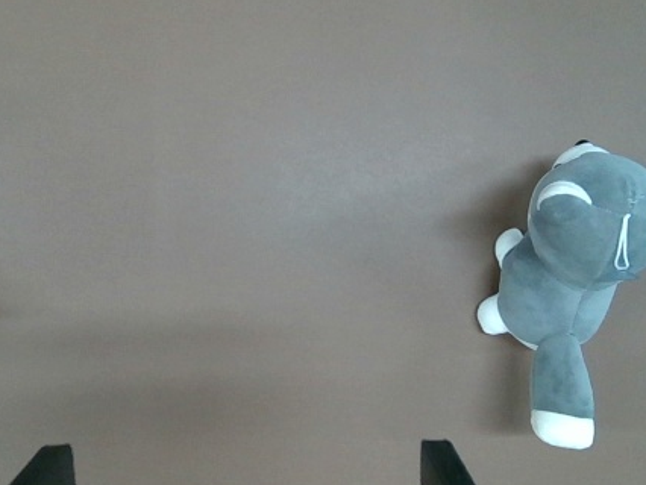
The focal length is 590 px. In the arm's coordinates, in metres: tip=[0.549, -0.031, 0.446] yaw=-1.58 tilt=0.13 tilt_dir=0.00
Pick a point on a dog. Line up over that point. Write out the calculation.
Dog: pixel (587, 269)
Spot straight below the gripper: (273, 300)
Offset right in the image ≈ 0.268 m
Offset up in the image ≈ 0.034 m
Image right, in the arm's axes = (cos(yaw), sin(yaw)) = (cos(-1.58), sin(-1.58)) = (-0.009, -1.000)
Image up, in the arm's axes = (-sin(yaw), cos(yaw)) = (1.000, -0.009)
Move = offset right · image right + offset up · image up = 0.268 · (-0.009, -1.000) + 0.034 · (1.000, -0.009) = (0.032, -0.268) m
New position = tip + move = (0.549, -0.031) + (0.032, -0.268) = (0.581, -0.299) m
Distance to move = √(0.032² + (-0.268)²) = 0.270 m
Lined up before the move (within 0.02 m)? 0.270 ≥ 0.02, so no
